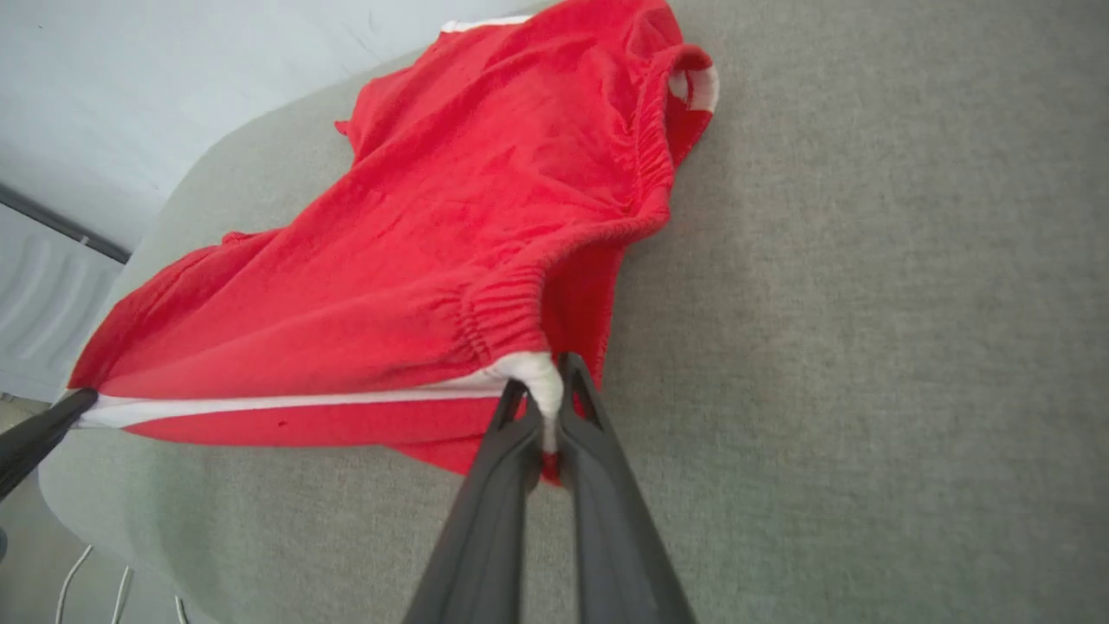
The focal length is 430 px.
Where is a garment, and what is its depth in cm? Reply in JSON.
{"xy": [340, 330], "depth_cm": 17.0}
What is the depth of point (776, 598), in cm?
12.4
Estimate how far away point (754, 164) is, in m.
0.175
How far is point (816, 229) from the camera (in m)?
0.154
